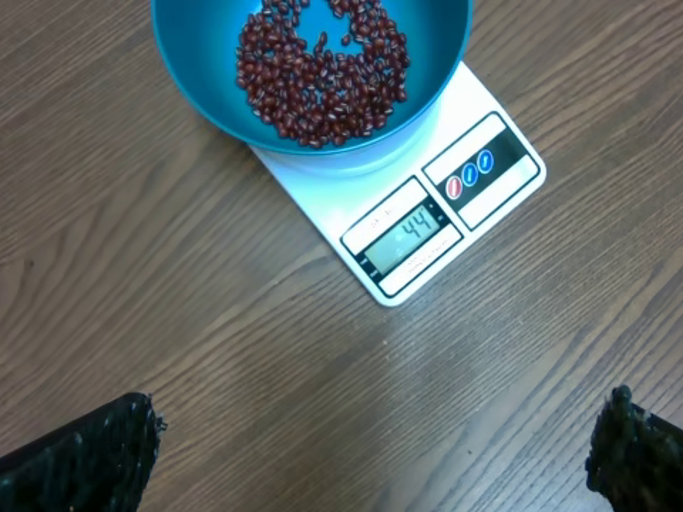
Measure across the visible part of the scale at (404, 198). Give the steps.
Actual size ≈ 15.1 cm
Opposite edges: (320, 231), (489, 93)
Size in pixels = sqrt((489 - 320)^2 + (231 - 93)^2) = 218 px
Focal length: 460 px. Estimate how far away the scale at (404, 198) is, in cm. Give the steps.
Distance = focal length * actual size / size in pixels = 460 * 15.1 / 218 = 31.9 cm
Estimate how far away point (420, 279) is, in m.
0.316
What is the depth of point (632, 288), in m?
0.336
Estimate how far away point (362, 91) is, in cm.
29.6
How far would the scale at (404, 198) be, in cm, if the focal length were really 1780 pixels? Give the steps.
Distance = focal length * actual size / size in pixels = 1780 * 15.1 / 218 = 123.3 cm
